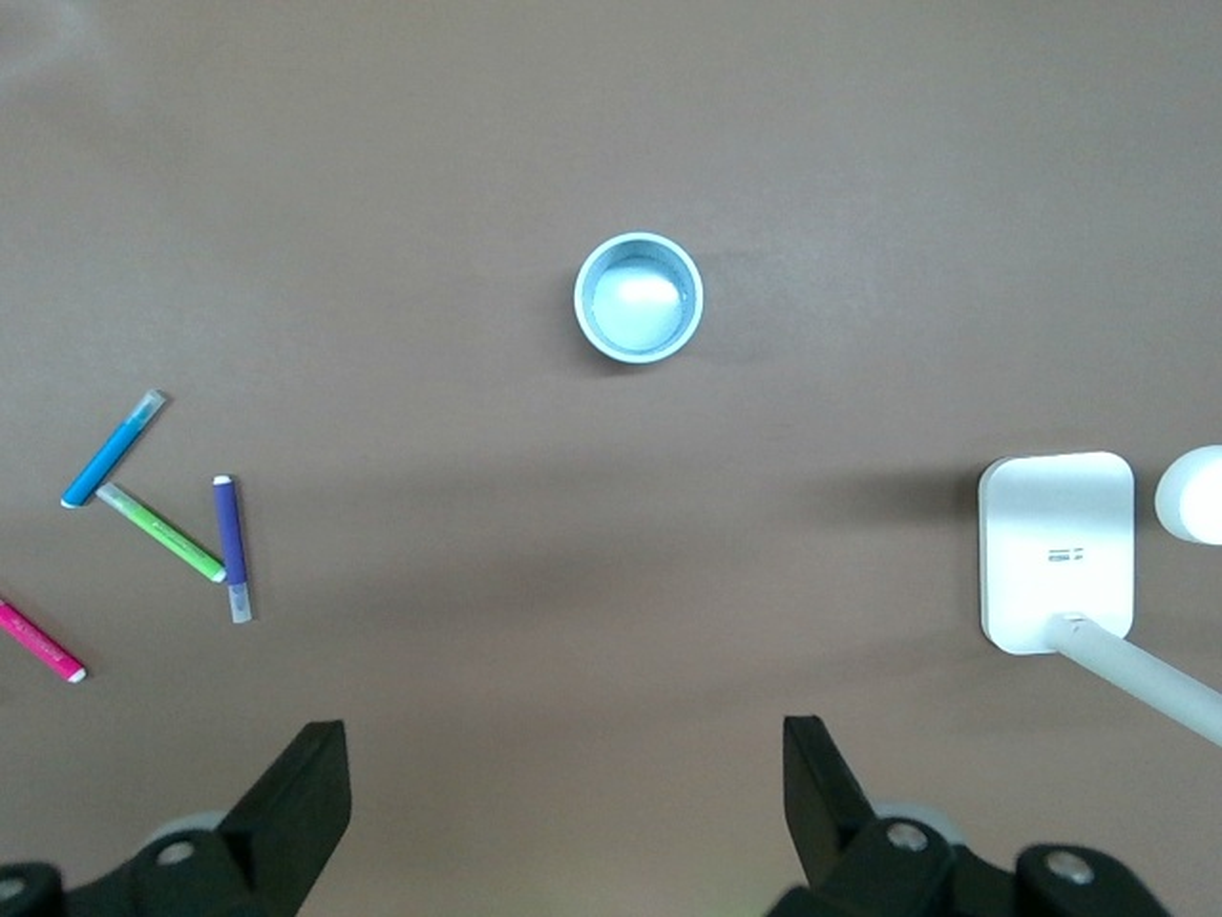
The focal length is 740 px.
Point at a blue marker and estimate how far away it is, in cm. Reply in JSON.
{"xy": [222, 486], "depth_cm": 63.9}
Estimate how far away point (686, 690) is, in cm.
65.6
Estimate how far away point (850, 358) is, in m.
0.61
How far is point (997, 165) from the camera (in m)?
0.58
